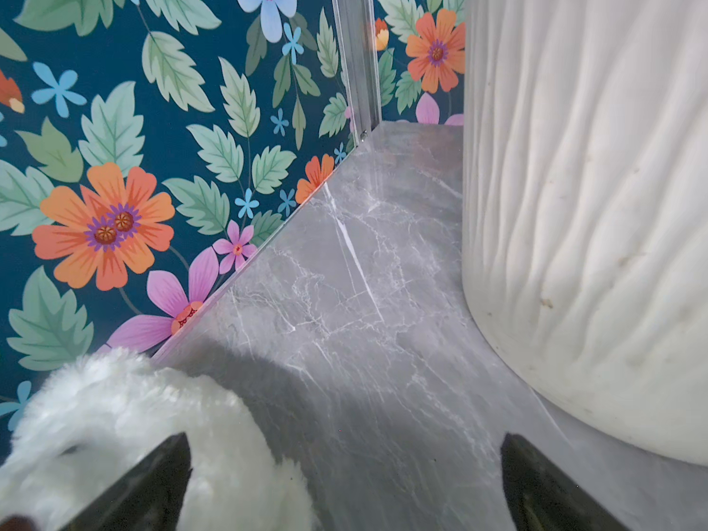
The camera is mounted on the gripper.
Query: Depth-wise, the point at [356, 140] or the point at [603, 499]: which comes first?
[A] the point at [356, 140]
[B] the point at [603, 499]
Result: B
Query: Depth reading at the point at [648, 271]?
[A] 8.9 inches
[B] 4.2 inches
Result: B
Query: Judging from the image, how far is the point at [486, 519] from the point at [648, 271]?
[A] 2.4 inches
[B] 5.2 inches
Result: B
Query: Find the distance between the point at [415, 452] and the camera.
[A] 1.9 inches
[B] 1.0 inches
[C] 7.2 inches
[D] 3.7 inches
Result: C
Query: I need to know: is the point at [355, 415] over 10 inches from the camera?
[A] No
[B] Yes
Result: A
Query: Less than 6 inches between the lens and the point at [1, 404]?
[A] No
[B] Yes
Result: A
